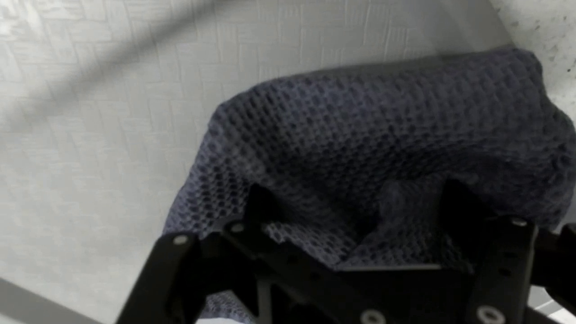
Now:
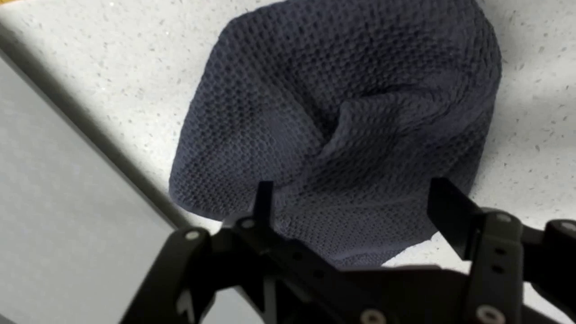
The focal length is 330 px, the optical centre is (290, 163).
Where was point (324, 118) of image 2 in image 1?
moved
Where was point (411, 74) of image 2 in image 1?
moved
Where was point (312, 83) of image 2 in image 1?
moved
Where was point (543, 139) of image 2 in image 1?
out of view
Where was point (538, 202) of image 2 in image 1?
out of view
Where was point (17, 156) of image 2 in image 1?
out of view
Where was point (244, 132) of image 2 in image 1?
moved
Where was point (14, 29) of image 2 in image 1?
out of view
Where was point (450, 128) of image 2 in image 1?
moved
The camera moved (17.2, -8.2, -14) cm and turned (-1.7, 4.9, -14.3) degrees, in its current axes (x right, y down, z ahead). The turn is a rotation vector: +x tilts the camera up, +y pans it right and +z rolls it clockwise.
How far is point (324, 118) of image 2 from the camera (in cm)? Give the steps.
Match in image 1: it moved, so can't triangulate
Estimated depth ≈ 17.5 cm
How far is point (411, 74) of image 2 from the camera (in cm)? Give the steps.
Match in image 1: it moved, so can't triangulate
Estimated depth ≈ 16.5 cm
